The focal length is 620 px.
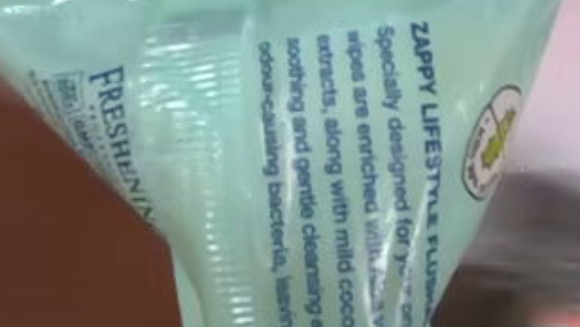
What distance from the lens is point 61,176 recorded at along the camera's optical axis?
0.57 meters

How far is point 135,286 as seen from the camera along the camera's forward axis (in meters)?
0.55

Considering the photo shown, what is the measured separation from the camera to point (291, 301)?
0.06 m

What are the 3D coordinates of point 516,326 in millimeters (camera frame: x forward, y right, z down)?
(439, 163, 116)

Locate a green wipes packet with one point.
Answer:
(290, 99)

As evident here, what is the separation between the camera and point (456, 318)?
1.501ft

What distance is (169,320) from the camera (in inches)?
21.24

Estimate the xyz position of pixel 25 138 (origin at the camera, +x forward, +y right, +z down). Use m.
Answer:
(0.582, -0.243, -0.024)

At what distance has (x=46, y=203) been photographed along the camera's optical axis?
1.826 feet

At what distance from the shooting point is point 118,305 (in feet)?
1.74

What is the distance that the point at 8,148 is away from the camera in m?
0.57
